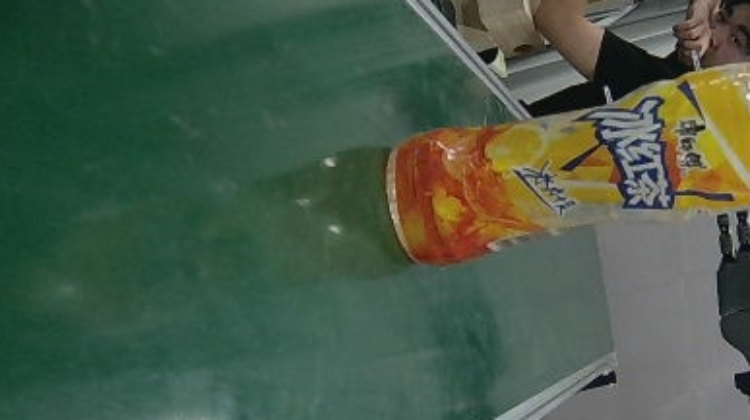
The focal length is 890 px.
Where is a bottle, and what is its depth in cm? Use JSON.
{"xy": [718, 140], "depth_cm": 39.0}
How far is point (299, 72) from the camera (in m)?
0.34
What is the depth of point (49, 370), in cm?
18.4
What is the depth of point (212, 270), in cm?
25.5
